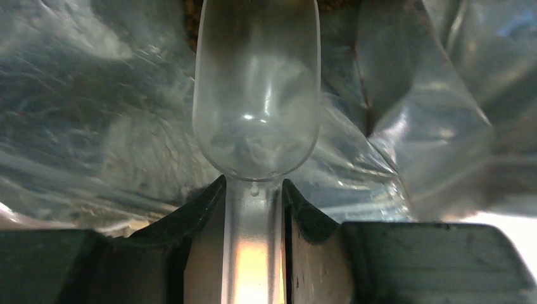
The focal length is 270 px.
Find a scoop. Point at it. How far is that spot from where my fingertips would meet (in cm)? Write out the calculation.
Where the fingertips would meet: pixel (254, 183), depth: about 14.9 cm
Scoop: pixel (258, 59), depth: about 13.6 cm
Ahead = object depth - fingertip depth = 13.6 - 14.9 = -1.3 cm
Right of the fingertips: about 0.2 cm
Down from the fingertips: about -6.3 cm
Straight-line distance = sqrt(ahead^2 + right^2 + down^2) = sqrt((-1.3)^2 + 0.2^2 + (-6.3)^2) = 6.4 cm
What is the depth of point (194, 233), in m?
0.079
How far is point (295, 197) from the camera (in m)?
0.108
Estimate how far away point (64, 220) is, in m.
0.211
